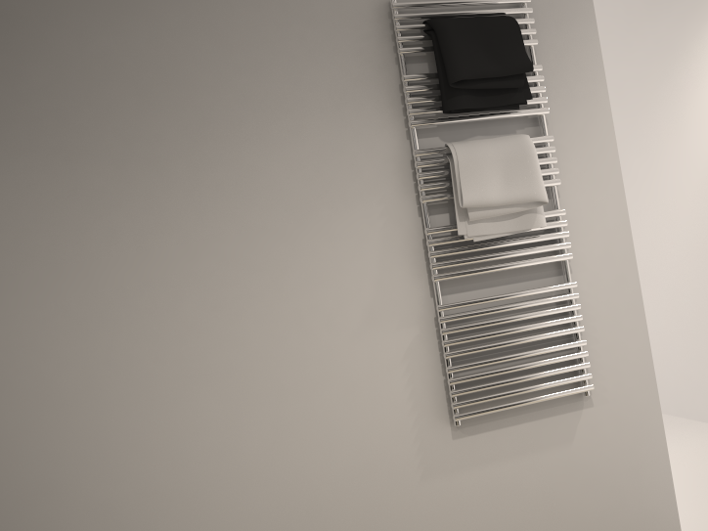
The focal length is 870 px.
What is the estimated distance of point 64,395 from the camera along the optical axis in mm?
2299

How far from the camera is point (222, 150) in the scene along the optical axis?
7.97ft

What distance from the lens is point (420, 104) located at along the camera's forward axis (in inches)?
102

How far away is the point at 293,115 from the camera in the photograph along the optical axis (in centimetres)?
249

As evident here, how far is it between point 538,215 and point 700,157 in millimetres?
2110

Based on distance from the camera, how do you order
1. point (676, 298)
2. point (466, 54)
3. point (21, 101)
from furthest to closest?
point (676, 298)
point (466, 54)
point (21, 101)

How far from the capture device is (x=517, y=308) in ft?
8.60

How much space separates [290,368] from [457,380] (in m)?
0.49

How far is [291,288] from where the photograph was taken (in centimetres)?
247

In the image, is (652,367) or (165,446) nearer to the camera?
(165,446)

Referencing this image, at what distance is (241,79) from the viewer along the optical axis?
2448 millimetres

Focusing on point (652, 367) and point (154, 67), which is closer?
point (154, 67)

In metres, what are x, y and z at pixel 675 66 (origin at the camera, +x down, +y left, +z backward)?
(-1.03, -1.67, -4.37)

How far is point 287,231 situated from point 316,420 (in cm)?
54

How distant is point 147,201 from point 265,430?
0.70 metres

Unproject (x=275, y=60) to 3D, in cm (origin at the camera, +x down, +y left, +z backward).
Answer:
(-59, 23, -248)

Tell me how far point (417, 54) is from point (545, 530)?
1497 mm

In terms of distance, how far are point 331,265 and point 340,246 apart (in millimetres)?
60

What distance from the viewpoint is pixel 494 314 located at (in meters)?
2.65

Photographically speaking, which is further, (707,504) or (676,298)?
(676,298)

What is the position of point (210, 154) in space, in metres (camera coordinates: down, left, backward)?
(-0.31, 0.40, -2.42)

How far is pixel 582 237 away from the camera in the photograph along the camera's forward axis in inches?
108

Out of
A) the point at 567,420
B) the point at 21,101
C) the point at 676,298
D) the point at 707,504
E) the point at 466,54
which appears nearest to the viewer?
the point at 21,101
